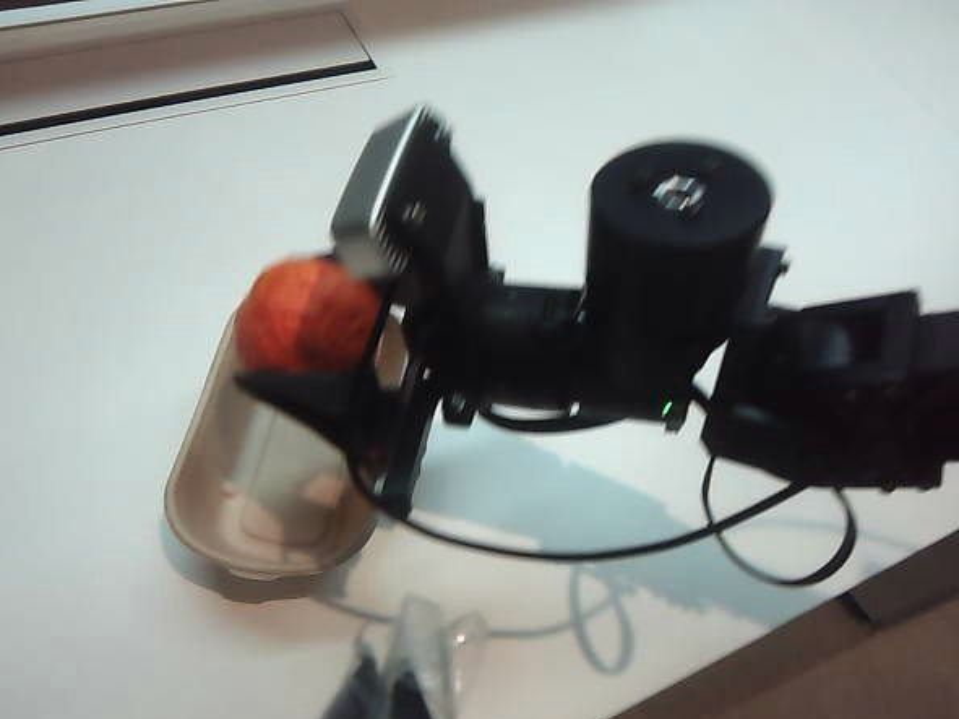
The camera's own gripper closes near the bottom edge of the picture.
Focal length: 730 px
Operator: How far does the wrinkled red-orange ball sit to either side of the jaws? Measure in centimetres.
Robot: 5.9 left
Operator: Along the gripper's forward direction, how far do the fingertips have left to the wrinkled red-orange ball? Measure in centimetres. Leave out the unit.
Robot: 24.1
